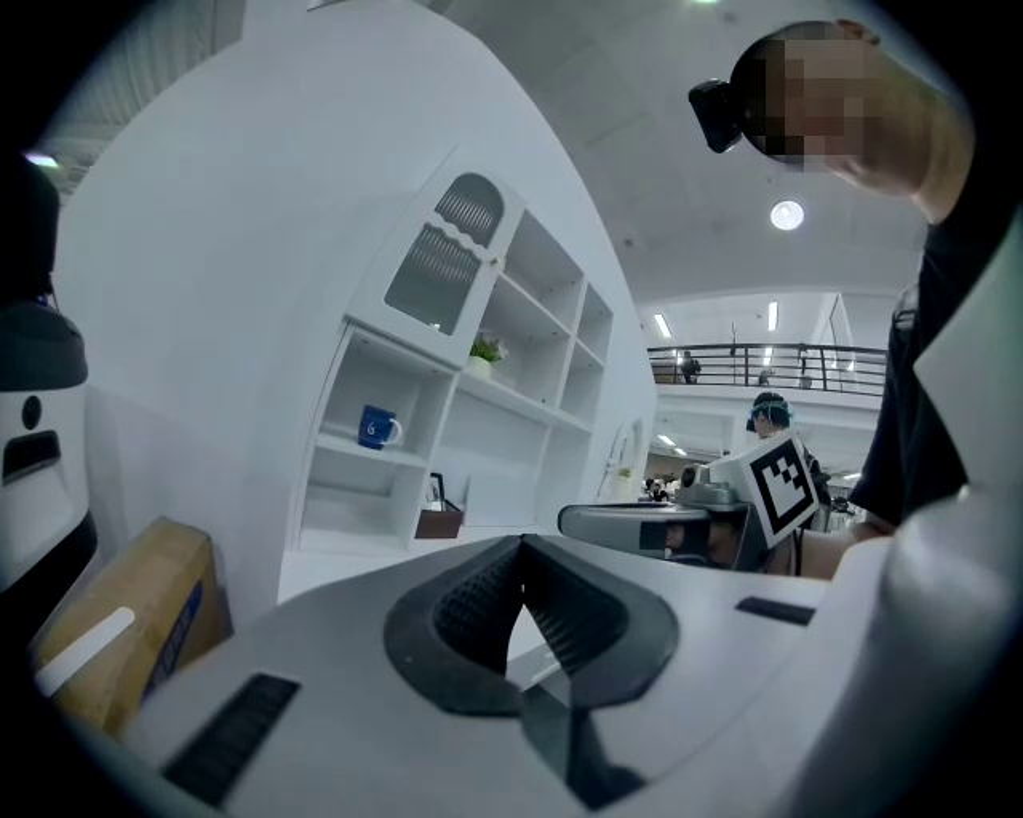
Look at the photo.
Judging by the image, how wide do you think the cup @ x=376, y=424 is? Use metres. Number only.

0.091

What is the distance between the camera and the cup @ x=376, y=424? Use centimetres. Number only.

49.5

